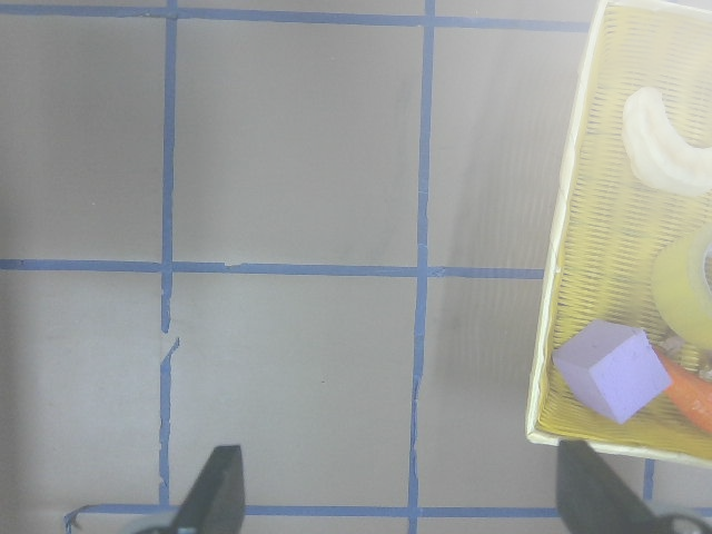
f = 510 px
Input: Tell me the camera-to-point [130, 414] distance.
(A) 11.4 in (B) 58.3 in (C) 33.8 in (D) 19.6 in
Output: D
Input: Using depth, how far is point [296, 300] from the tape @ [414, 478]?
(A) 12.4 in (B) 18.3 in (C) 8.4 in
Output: C
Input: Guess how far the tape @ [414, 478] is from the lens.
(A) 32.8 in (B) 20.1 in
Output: B
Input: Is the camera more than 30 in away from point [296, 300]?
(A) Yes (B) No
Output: B
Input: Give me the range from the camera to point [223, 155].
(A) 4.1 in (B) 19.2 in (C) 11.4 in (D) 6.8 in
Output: B
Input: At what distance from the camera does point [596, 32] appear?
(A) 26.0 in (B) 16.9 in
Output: B
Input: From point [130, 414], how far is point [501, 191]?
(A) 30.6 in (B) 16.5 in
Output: B
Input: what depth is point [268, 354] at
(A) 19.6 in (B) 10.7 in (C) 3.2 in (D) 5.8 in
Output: A
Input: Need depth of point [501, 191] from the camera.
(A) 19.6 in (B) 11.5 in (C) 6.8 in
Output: A
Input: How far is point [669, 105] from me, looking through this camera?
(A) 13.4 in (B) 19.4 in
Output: B
